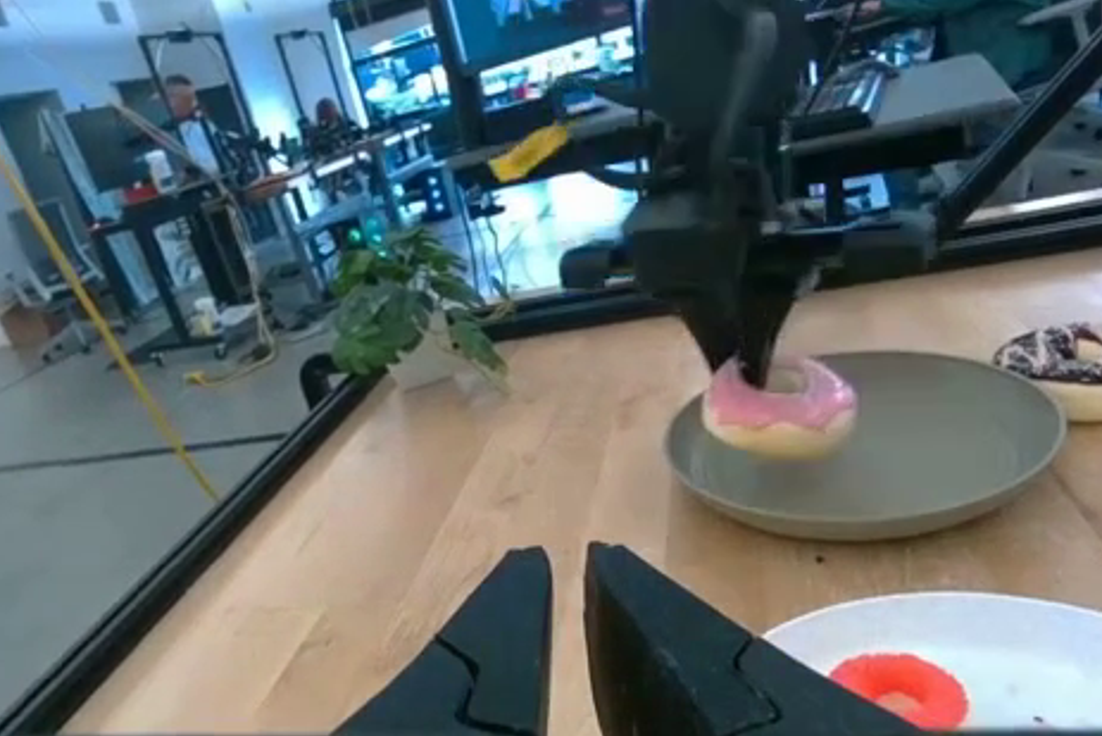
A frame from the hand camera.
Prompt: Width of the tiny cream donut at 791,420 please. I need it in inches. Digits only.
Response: 2

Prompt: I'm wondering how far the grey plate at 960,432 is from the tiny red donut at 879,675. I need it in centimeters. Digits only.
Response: 21

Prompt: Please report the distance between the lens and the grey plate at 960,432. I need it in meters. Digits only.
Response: 0.43

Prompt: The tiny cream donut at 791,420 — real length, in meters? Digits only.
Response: 0.08

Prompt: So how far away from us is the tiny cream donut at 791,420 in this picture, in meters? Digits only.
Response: 0.41

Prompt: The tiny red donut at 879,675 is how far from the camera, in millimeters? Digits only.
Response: 275

